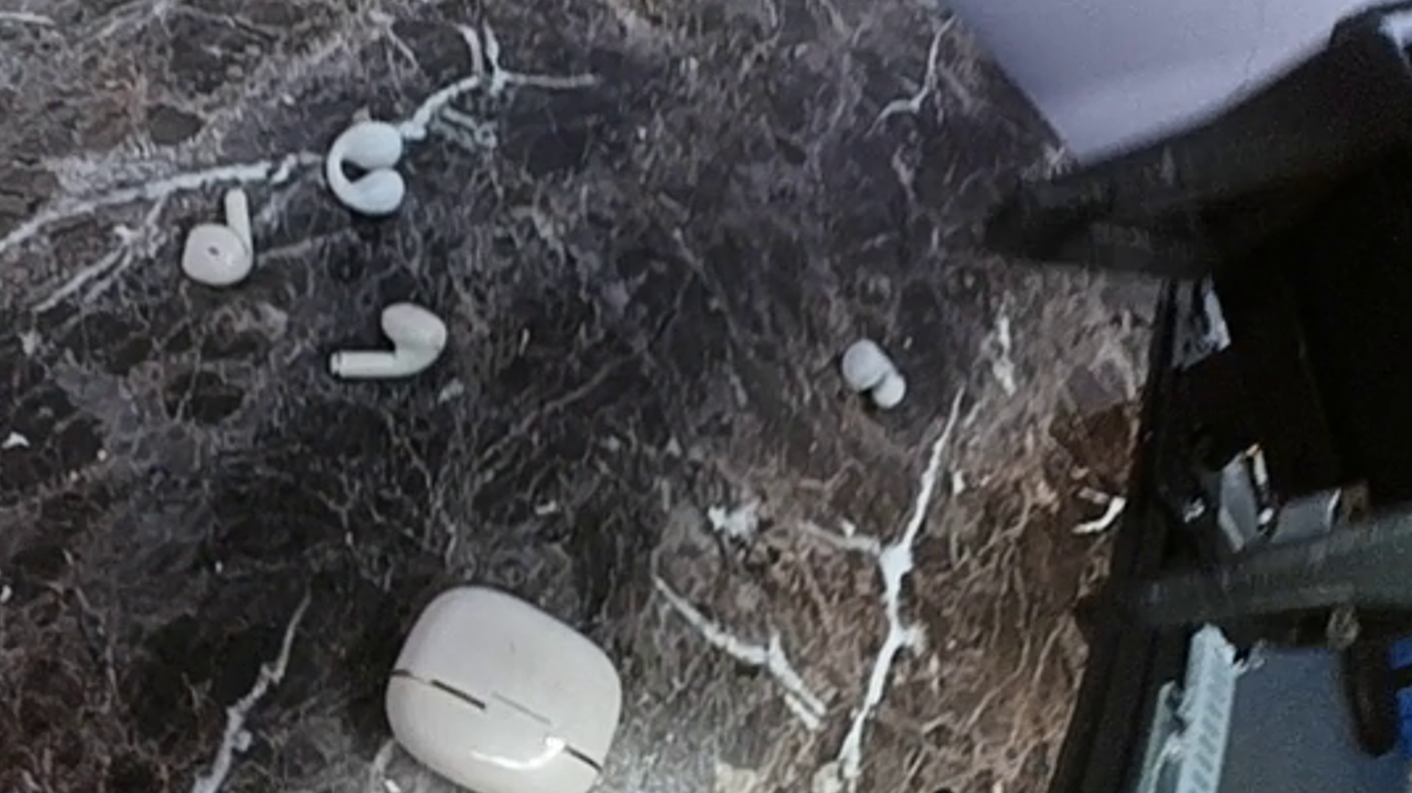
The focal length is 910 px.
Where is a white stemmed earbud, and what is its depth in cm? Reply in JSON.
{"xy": [412, 328], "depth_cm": 22.7}
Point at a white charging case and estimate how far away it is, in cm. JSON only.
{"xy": [501, 696], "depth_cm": 18.5}
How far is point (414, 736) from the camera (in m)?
0.179
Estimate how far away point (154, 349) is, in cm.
20.0
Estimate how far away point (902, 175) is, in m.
0.416
